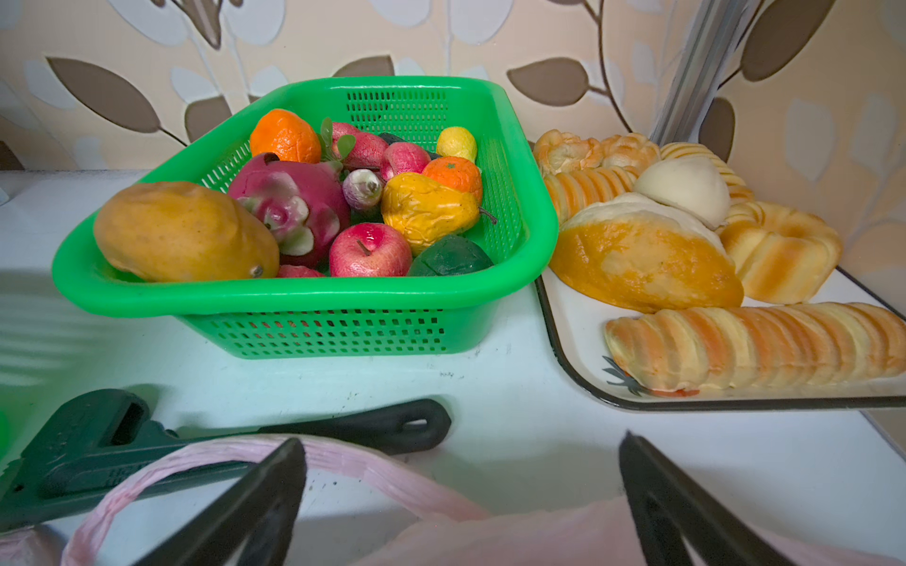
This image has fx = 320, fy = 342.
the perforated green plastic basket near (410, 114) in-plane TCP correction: Left 66 mm, up 76 mm
